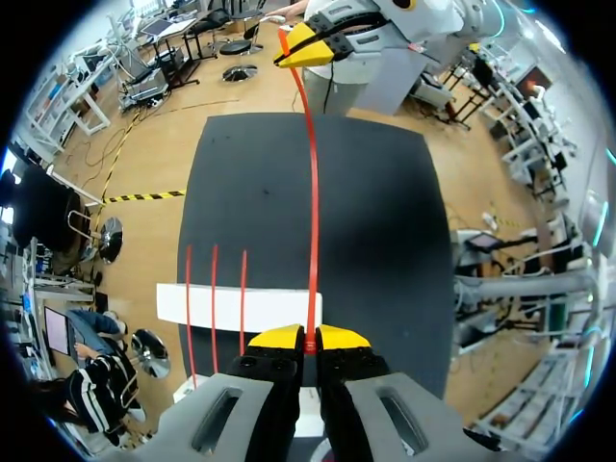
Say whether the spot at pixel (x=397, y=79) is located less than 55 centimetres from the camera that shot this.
nope
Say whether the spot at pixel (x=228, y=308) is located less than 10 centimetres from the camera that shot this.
nope
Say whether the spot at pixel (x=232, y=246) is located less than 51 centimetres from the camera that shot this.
yep
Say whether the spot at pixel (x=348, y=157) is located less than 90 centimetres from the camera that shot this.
yep
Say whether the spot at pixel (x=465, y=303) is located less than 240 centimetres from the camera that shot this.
yep
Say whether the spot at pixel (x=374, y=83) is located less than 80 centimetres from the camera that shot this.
nope
